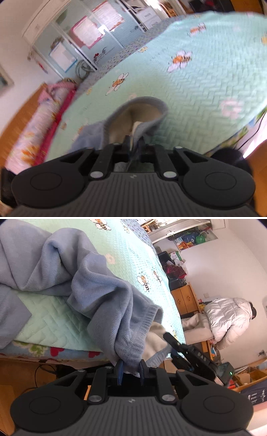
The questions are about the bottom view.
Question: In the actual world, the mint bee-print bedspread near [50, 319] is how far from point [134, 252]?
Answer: approx. 609 mm

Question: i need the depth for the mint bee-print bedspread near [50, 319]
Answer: approx. 150 mm

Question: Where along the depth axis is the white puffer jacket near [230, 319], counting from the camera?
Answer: approx. 1020 mm

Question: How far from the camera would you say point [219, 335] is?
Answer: approx. 1143 mm

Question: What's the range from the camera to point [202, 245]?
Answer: approx. 1863 mm

